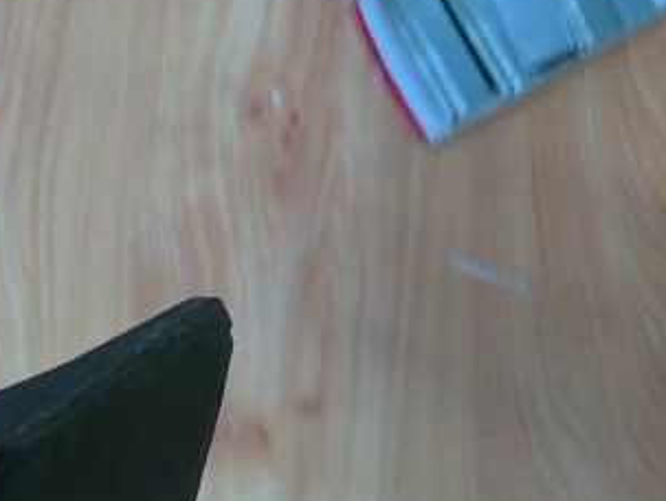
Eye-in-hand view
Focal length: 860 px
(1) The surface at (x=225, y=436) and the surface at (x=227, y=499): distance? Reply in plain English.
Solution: Close to 0.020 meters.
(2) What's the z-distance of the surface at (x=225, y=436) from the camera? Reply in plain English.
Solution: It's roughly 0.251 meters from the lens.
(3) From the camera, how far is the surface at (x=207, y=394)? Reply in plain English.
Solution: It's 0.145 meters away.
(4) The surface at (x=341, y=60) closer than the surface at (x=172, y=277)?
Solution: Yes
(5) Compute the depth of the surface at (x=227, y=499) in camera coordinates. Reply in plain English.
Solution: The surface at (x=227, y=499) sits about 0.256 meters away.
